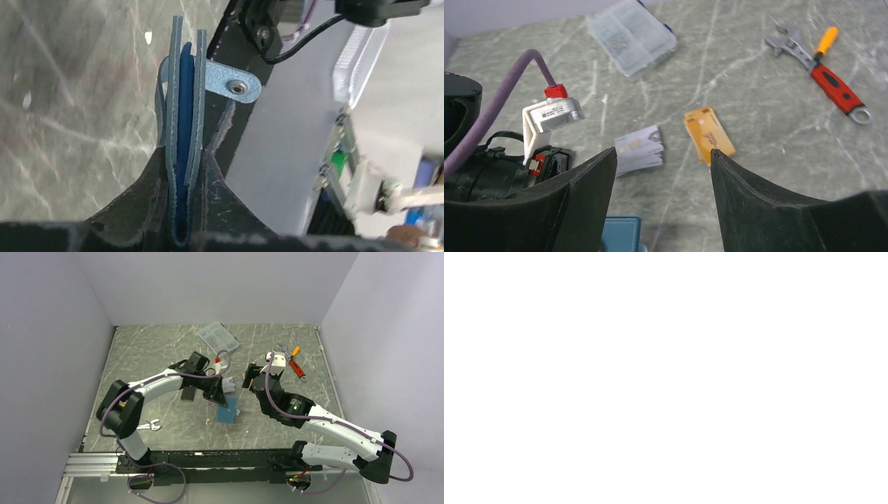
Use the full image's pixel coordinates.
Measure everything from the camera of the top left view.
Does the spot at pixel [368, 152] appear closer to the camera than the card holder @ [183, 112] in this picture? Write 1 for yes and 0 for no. 0
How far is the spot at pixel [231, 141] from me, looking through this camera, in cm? 43.0 cm
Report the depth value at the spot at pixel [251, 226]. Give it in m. 0.080 m
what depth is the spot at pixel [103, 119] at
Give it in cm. 26.7 cm
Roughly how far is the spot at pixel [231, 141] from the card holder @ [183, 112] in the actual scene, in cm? 31.3 cm
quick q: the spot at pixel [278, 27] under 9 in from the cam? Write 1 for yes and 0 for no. 0
